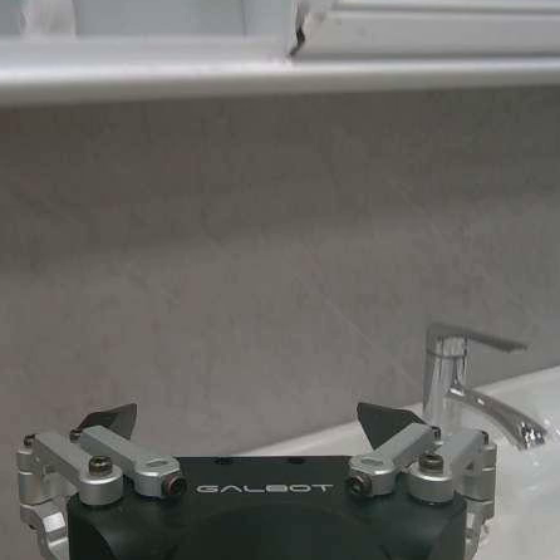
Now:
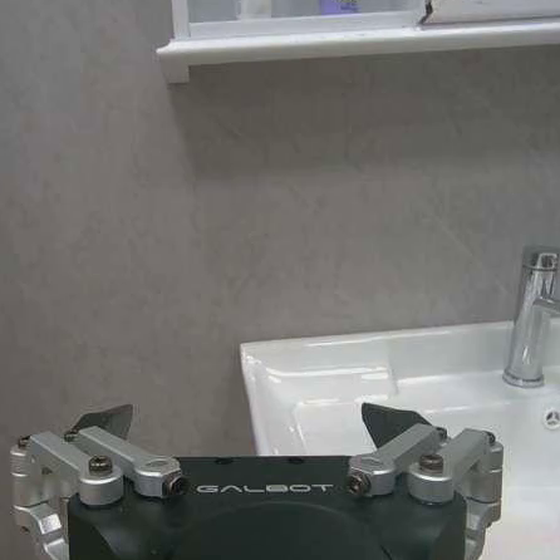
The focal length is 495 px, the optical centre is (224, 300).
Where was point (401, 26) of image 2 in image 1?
[266, 59]
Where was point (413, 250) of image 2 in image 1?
[298, 339]
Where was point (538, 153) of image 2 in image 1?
[423, 212]
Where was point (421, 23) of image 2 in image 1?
[291, 55]
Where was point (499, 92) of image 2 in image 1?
[377, 141]
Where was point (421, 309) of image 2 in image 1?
[313, 409]
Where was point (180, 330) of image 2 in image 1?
out of view
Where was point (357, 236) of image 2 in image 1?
[227, 330]
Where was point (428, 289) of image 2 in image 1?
[320, 383]
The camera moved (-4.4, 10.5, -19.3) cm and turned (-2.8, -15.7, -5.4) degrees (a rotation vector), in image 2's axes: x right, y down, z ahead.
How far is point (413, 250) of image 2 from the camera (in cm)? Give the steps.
Same point in image 1: (298, 339)
Lens distortion: small
Without the rotation = (298, 339) rotated by (2.8, 15.7, 5.4) degrees = (442, 331)
Shift in y = 331 − 250 = 81 px
Pixels from centre = 331 − 300 = 31 px
Depth = (focal length × move down − pixels from centre × move ahead) ÷ shift = (495 × 10.5 − 31 × (-19.3)) ÷ 81 = (5197.5 − (-598.3)) ÷ 81 = 5795.8 ÷ 81 = 71.6 cm
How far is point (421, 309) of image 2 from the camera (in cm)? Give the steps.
Same point in image 1: (313, 409)
Lens distortion: small
Without the rotation = (313, 409) rotated by (2.8, 15.7, 5.4) degrees = (451, 408)
Shift in y = 408 − 309 = 99 px
Pixels from centre = 408 − 300 = 108 px
Depth = (focal length × move down − pixels from centre × move ahead) ÷ shift = (495 × 10.5 − 108 × (-19.3)) ÷ 99 = (5197.5 − (-2084.4)) ÷ 99 = 7281.9 ÷ 99 = 73.6 cm
